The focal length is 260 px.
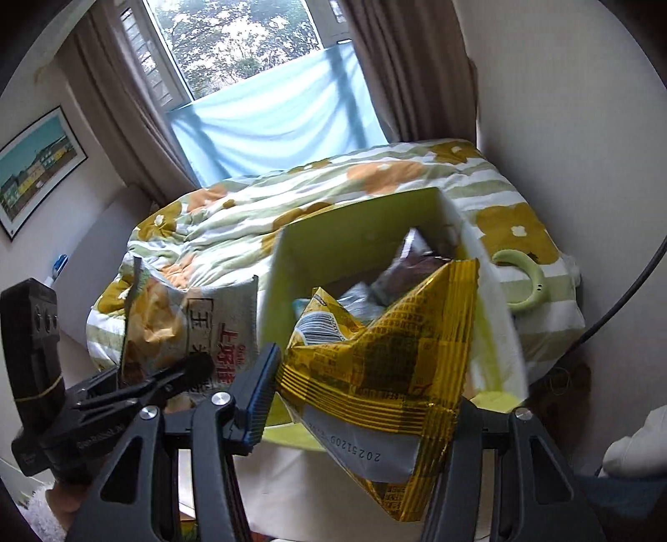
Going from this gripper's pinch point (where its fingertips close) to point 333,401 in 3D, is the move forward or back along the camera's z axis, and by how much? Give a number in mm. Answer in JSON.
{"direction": "back", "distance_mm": 49}

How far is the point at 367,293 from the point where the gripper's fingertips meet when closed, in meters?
0.202

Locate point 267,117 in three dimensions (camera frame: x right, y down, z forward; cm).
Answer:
(-39.5, -98.6, 123.7)

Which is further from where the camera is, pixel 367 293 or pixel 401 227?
pixel 401 227

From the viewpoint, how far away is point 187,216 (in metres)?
1.166

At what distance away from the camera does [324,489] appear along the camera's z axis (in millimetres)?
236

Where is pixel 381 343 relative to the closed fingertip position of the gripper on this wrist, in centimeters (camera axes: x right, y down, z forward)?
(1.3, -1.9, -5.6)

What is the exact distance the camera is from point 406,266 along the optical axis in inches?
11.89

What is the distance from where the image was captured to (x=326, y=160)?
4.002 feet

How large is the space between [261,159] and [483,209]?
133.7cm

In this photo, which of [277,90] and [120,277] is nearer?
[120,277]

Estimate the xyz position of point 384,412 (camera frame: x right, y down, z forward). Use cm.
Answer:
(1.5, 3.9, 6.8)

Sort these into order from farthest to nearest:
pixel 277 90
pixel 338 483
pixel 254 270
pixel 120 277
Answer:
pixel 277 90, pixel 120 277, pixel 254 270, pixel 338 483

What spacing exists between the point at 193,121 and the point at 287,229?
4.863 feet

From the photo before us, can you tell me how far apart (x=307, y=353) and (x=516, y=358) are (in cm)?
17.8

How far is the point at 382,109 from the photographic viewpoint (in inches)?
41.98

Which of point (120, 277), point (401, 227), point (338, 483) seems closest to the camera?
point (338, 483)

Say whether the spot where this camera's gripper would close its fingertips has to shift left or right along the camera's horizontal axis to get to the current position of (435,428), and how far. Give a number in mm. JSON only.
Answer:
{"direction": "right", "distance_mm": 27}

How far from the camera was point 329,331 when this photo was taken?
0.110 metres

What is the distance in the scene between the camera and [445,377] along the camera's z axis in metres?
0.060

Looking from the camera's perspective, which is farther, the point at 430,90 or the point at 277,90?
the point at 277,90

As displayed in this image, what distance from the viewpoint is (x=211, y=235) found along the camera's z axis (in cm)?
104.4

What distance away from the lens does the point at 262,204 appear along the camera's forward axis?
1042 millimetres

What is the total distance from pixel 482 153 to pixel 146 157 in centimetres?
197.6

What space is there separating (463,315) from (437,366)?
15 millimetres

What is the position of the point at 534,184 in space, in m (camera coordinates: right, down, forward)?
(0.782, -0.389, 0.705)

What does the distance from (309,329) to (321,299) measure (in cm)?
2.8
